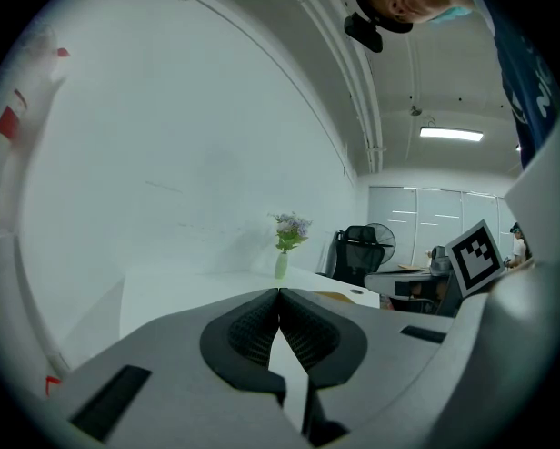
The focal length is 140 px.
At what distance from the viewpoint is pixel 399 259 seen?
248.8 cm

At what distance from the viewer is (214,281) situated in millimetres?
471

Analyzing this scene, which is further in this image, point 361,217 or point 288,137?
point 361,217

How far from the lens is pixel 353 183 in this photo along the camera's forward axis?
2764 millimetres

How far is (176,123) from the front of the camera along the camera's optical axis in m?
0.352

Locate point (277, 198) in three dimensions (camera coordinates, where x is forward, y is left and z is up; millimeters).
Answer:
(831, 14, 156)

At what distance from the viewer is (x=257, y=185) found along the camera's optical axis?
69.4cm

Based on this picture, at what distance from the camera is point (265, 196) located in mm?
751

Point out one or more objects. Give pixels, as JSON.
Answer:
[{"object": "container", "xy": [343, 298]}]

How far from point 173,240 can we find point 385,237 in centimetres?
324.1

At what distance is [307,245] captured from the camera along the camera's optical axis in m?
1.231

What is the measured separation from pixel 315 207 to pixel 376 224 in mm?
2175

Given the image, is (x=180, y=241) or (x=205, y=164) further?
(x=205, y=164)

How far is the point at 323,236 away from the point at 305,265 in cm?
45.7

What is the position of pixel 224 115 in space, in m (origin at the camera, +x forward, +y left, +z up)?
(0.486, 0.245, 0.483)

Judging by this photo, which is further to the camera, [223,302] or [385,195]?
[385,195]

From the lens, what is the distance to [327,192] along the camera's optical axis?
1.514m

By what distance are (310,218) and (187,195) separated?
985 millimetres
